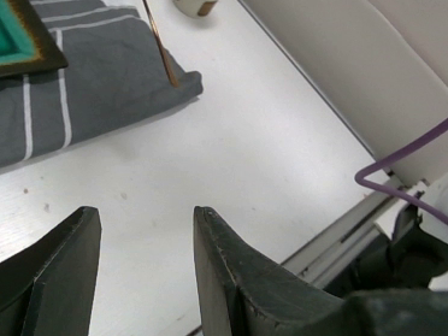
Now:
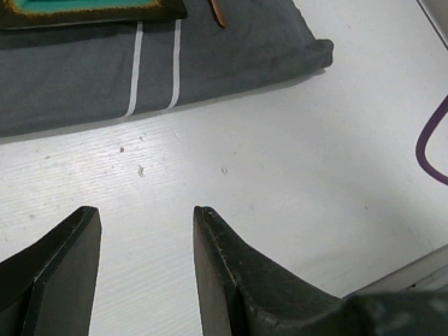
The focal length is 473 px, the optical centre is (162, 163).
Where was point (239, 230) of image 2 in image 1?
[145, 246]
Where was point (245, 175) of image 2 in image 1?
[143, 196]
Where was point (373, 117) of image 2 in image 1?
[246, 131]
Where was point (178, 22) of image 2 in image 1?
[61, 71]
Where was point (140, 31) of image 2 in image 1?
[27, 83]
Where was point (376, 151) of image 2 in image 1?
[253, 159]
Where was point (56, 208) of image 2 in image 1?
out of view
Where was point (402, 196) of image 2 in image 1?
[282, 194]
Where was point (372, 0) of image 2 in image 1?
[229, 35]
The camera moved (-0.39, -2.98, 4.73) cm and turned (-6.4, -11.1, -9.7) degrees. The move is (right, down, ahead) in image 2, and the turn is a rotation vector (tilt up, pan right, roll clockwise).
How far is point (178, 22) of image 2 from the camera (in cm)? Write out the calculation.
In image 1: (61, 71)
Lens distortion: small
With the camera's turn undone = (61, 71) rotated by (6.4, 11.1, 9.7) degrees = (174, 9)
Disparity in y = 9 − 22 = -13 px
Pixels from centre = 9 − 163 = -154 px
Depth = (focal length × move down − pixels from centre × move ahead) / disparity = (473 × (-2.98) − (-154) × 4.73) / (-13) = (-1409.54 − (-728.42)) / (-13) = -681.12 / (-13) = 52.4 cm
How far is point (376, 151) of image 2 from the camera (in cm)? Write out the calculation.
In image 1: (253, 159)
Lens distortion: small
With the camera's turn undone = (253, 159) rotated by (6.4, 11.1, 9.7) degrees = (357, 129)
Disparity in y = 129 − 151 = -22 px
Pixels from centre = 129 − 163 = -34 px
Depth = (focal length × move down − pixels from centre × move ahead) / disparity = (473 × (-2.98) − (-34) × 4.73) / (-22) = (-1409.54 − (-160.82)) / (-22) = -1248.72 / (-22) = 56.8 cm
